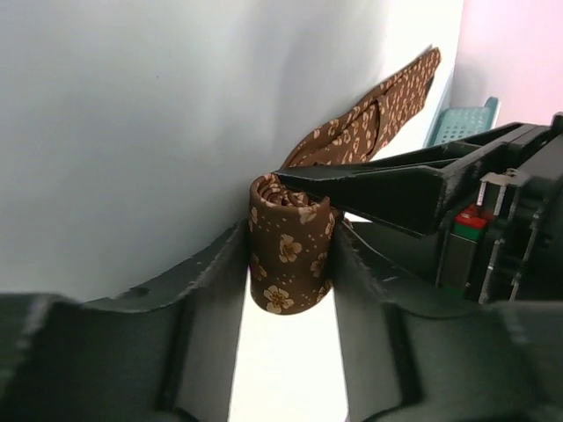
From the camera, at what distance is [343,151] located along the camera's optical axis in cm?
22.2

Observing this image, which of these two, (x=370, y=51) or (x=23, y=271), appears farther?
(x=370, y=51)

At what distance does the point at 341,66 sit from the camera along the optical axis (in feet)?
0.71

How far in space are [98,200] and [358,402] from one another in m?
0.09

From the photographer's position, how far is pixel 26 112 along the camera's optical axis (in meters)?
0.08

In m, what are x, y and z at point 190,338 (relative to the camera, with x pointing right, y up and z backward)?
(-0.018, -0.024, -0.066)

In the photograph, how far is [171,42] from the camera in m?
0.11

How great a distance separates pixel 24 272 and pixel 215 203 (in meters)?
0.07

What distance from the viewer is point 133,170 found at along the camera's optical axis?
0.343 ft

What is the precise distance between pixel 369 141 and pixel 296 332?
0.15m

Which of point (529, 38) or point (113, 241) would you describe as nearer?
point (113, 241)

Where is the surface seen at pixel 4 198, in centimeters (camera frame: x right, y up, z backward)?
(-6.4, 0.4, -7.8)

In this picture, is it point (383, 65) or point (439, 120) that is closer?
point (383, 65)

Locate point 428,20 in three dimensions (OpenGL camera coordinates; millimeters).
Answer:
(153, 206, -362)

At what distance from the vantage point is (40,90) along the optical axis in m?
0.08

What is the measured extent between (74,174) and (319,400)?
0.33 metres

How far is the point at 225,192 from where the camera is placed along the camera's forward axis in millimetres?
144

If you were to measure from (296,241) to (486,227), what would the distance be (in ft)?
0.20

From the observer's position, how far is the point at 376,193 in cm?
11.8

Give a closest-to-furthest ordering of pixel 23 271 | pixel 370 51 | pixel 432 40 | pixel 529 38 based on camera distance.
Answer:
pixel 23 271
pixel 370 51
pixel 432 40
pixel 529 38

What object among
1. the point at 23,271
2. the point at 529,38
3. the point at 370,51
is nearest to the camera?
the point at 23,271

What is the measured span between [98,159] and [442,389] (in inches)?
3.76

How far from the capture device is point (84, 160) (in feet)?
0.30
